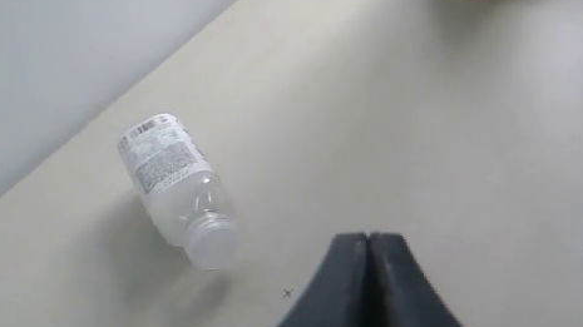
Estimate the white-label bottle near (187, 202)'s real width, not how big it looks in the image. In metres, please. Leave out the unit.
0.059

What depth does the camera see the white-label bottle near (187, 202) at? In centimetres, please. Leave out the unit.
49.3

